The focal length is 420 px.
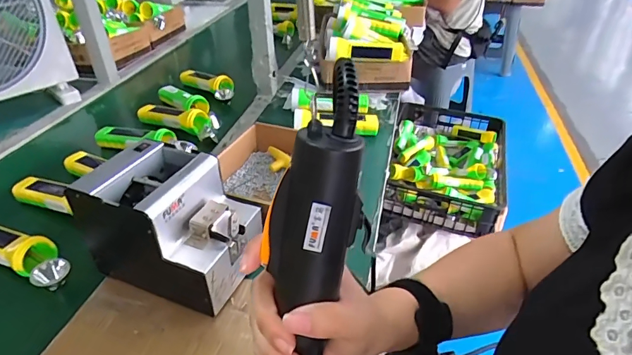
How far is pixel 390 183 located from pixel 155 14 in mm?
877

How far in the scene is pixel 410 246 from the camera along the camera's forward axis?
1314 mm

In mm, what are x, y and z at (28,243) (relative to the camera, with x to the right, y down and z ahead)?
(-386, 89, 560)

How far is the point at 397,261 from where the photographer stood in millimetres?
1344

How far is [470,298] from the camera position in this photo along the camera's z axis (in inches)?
15.37

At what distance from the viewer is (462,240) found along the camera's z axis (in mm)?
1286

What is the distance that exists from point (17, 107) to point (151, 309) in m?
0.826

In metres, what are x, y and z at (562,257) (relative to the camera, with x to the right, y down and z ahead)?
(0.222, 0.072, 0.377)

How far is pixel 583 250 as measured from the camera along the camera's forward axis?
29.4cm

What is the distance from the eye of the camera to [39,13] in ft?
2.993

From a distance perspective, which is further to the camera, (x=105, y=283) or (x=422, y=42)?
(x=422, y=42)

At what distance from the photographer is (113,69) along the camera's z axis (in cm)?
104.7

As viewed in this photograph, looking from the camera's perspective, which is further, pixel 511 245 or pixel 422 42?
pixel 422 42

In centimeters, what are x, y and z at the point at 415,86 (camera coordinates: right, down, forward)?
(46.1, -42.3, 193.6)

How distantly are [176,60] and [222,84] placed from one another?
47.3 centimetres

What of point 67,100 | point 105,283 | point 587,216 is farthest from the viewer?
point 67,100

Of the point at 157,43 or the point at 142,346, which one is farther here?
the point at 157,43

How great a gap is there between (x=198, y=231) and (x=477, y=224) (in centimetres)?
96.3

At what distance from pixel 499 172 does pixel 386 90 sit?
0.584m

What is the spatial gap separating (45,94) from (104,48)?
0.208m

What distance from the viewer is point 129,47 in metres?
1.188

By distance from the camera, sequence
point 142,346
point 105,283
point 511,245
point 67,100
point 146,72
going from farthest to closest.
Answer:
point 146,72 → point 67,100 → point 105,283 → point 142,346 → point 511,245

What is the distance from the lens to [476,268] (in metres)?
0.394
